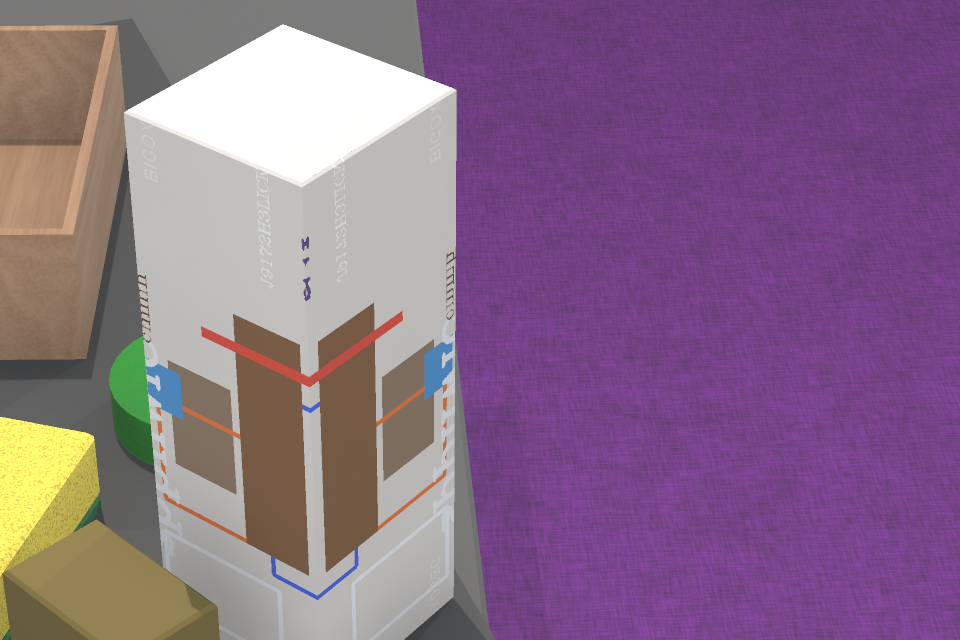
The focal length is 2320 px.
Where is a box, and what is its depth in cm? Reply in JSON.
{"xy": [301, 336], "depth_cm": 65.8}
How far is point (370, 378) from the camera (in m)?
0.692
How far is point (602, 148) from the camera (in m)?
2.850
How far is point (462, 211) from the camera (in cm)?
272.5
